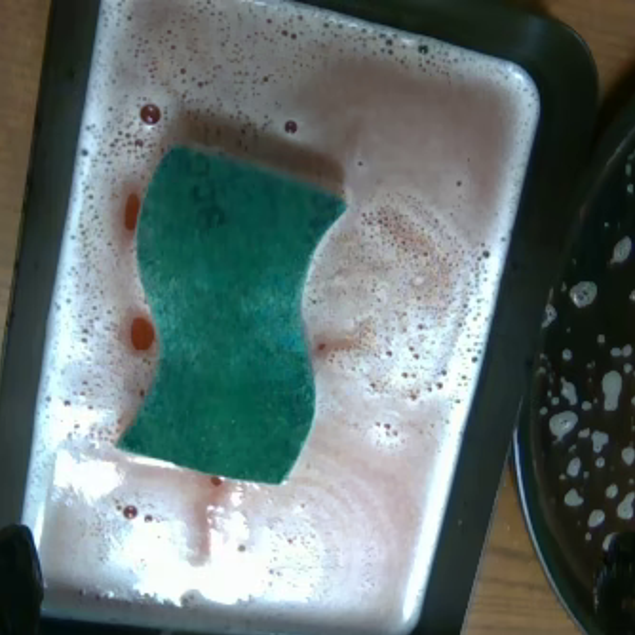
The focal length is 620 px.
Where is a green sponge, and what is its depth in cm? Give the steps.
Position in the image: (232, 221)
Edges: (201, 471), (249, 165)
Size in the image = √((249 - 201)² + (471 - 165)²) = 310 px
Actual size ≈ 11.6 cm
Distance = focal length · actual size / size in the image = 620 · 11.6 / 310 = 23.2 cm
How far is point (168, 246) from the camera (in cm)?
22.0
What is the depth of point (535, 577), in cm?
29.9
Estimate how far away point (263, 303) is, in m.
0.23
